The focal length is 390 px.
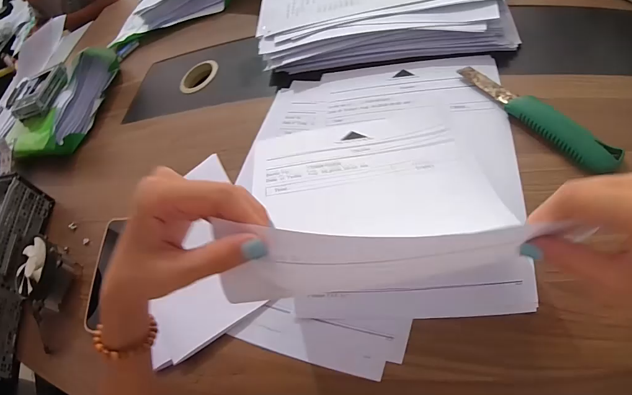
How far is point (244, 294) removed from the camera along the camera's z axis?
204 mm

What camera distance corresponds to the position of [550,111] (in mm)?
316

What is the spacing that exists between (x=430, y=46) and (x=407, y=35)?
3.2cm

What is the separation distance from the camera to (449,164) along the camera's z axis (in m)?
0.342

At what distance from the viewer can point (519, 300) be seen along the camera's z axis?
0.890 ft

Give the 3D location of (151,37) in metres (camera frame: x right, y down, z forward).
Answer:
(-0.355, -0.329, 0.704)

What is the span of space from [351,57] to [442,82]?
119mm

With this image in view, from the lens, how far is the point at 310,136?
40.2cm

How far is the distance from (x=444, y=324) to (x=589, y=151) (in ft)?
0.683

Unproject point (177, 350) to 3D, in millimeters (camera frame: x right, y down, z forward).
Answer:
(-144, 151, 347)

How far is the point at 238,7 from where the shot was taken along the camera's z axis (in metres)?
0.655

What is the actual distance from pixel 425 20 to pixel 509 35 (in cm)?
10.9

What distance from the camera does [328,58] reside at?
18.12 inches

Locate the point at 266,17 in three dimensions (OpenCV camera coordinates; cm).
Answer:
(-7.7, -25.3, 49.9)

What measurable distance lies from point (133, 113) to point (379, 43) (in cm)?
64.5

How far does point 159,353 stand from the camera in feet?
1.150

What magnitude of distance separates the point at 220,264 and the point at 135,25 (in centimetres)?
84.8

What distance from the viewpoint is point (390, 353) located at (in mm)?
290
